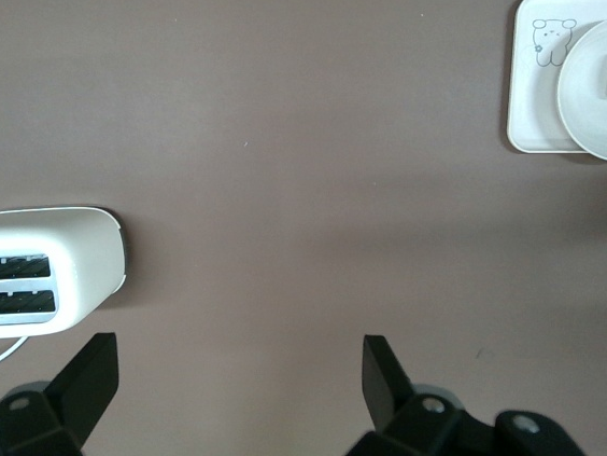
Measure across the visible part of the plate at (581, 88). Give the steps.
True size ≈ 14.9 cm
Edge pixels: (581, 38), (581, 147)
Size in pixels = 147 − 38 = 109 px
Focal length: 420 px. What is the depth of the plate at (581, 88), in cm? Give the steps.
Distance = focal length × true size ÷ size in pixels = 420 × 14.9 ÷ 109 = 57.4 cm
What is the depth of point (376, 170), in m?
0.609
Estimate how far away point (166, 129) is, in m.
0.602
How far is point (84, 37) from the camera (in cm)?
58.5
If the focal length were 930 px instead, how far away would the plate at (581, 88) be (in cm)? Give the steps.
Distance = focal length × true size ÷ size in pixels = 930 × 14.9 ÷ 109 = 127.1 cm
